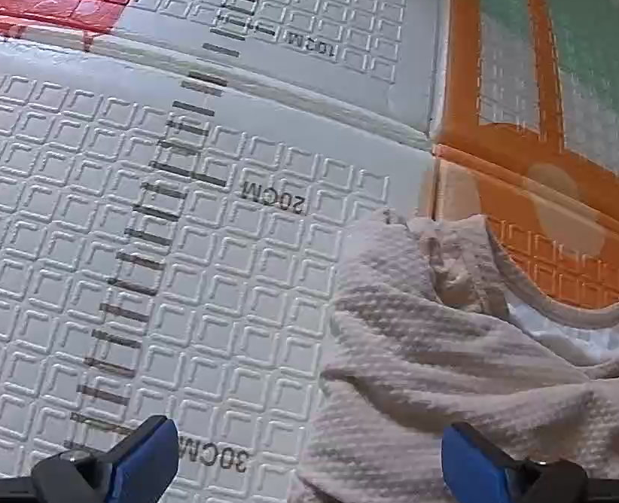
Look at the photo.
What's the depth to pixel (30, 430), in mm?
183mm.
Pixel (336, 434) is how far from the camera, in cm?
19.2cm.
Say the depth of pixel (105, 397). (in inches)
7.7in.
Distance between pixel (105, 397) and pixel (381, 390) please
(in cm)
10.1cm.
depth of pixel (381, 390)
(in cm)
19.2cm.
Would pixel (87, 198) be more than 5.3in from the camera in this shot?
Yes.
